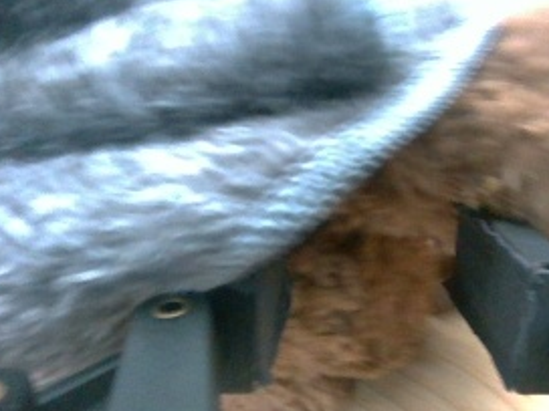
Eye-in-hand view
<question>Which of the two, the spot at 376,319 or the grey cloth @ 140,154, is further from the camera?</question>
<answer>The spot at 376,319.</answer>
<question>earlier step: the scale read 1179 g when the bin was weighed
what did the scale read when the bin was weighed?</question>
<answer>1179 g</answer>
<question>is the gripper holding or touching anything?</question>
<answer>looks like the brown fluffy thing between its jaws</answer>
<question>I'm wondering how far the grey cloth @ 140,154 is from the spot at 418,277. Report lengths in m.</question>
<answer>0.079 m.</answer>
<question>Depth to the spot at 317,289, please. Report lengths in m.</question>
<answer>0.121 m.</answer>
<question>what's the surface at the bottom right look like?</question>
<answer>light wood grain</answer>
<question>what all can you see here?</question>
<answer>a fuzzy grey striped cloth, something brown and fluffy, dark gripper jaws and a bit of light wood surface.</answer>
